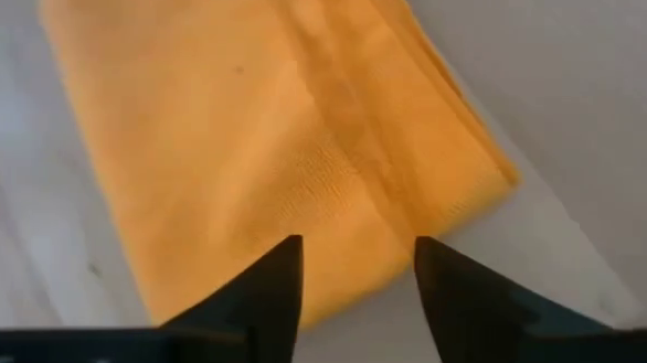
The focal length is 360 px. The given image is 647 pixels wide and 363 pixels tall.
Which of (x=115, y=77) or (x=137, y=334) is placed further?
(x=115, y=77)

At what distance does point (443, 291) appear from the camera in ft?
0.272

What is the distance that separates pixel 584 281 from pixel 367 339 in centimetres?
9.2

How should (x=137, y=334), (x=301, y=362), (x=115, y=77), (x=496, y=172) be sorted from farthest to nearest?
(x=115, y=77), (x=301, y=362), (x=496, y=172), (x=137, y=334)

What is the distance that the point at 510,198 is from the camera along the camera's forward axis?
0.492ft

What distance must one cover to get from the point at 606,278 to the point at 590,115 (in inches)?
2.64

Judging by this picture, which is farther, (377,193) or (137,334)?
(377,193)

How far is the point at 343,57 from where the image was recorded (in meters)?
0.165

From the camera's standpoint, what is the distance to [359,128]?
0.155 metres

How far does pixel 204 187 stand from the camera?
0.545ft

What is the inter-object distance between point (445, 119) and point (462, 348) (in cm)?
9.9

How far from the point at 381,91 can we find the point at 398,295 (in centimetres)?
9.0

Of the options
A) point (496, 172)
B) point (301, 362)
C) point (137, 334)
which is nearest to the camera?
point (137, 334)

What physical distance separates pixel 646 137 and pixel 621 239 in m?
0.043

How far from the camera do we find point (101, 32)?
0.196m

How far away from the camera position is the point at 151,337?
0.034 m

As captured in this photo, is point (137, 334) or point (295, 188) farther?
point (295, 188)

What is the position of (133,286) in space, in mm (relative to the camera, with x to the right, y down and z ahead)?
(-98, 54, 186)

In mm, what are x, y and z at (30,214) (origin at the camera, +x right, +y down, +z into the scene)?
(-167, 19, 207)

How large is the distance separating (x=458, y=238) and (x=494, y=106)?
0.060 meters

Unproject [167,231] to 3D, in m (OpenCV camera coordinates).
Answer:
(-0.072, 0.023, 0.168)

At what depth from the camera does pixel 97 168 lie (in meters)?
0.188

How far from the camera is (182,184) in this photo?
170 millimetres
